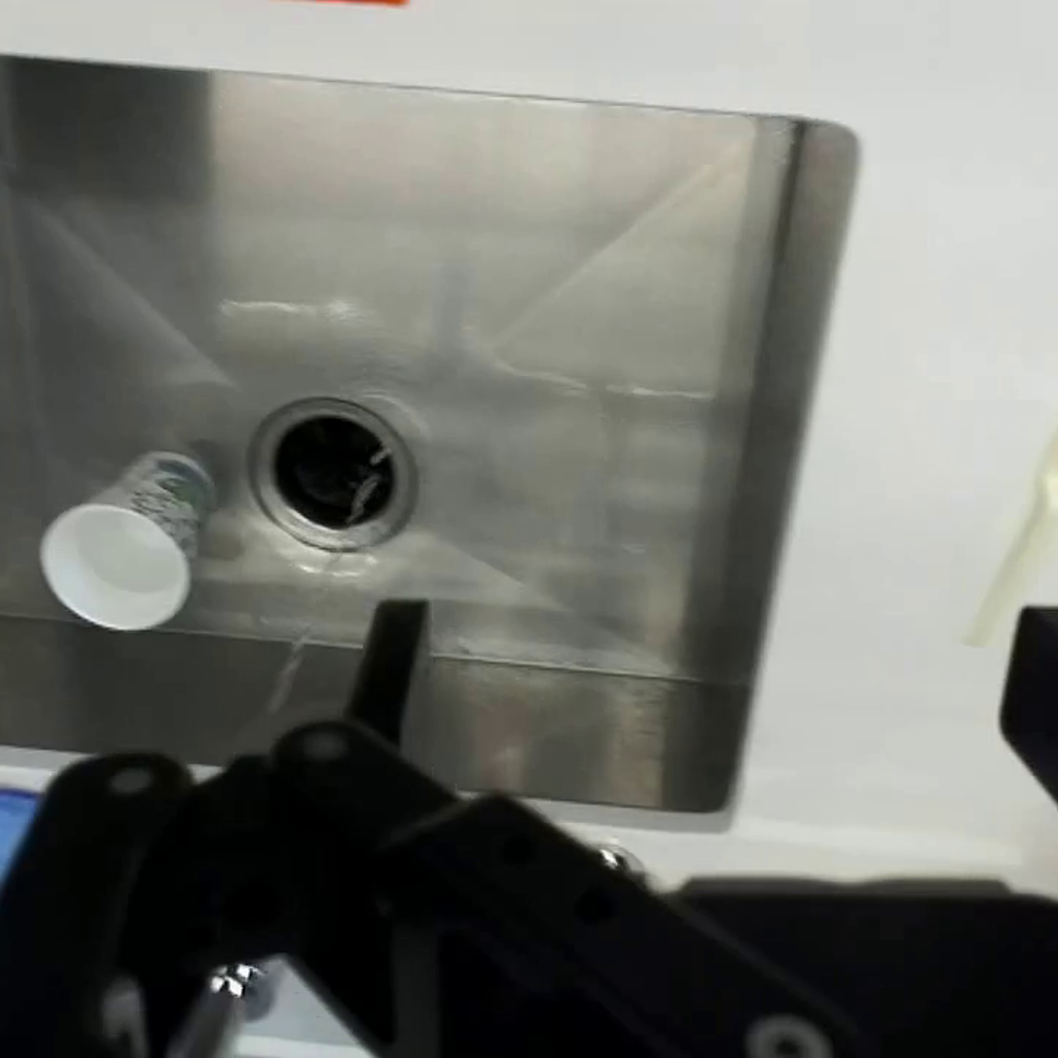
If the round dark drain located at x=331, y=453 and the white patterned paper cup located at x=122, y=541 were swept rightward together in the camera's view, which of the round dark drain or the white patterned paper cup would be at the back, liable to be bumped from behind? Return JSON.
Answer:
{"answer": "the white patterned paper cup"}
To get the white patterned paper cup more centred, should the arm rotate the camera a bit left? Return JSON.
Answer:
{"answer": "yes"}
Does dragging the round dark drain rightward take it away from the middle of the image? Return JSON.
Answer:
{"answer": "no"}
